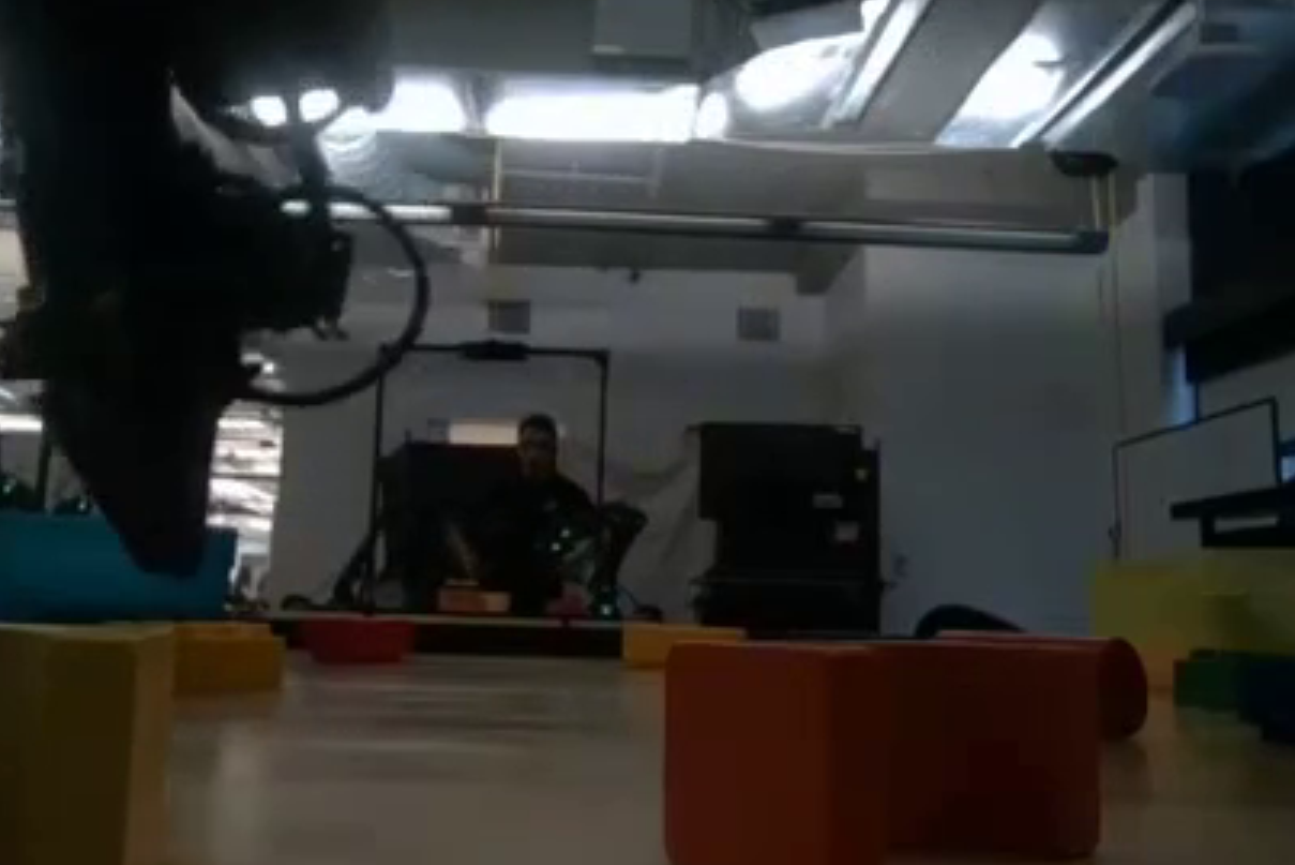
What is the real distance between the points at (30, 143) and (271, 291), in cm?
9.9
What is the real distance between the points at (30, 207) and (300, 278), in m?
0.104
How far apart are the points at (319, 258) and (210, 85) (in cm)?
6.9
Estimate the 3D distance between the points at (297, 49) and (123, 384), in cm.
11.9
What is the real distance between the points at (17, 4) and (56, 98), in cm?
3.0
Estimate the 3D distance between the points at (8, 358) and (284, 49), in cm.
16.3
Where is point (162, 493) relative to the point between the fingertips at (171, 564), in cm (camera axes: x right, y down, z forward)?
0.7, -2.6, -2.7
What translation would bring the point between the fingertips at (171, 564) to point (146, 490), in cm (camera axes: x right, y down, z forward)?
0.4, -2.7, -3.1
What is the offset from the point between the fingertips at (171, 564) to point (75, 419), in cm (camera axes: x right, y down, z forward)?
-3.3, -5.2, -0.3
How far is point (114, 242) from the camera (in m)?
0.339
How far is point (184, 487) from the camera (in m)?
0.356
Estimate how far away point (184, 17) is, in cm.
32.6
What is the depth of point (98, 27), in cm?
33.4
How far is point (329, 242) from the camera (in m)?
0.388
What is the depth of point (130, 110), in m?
0.341
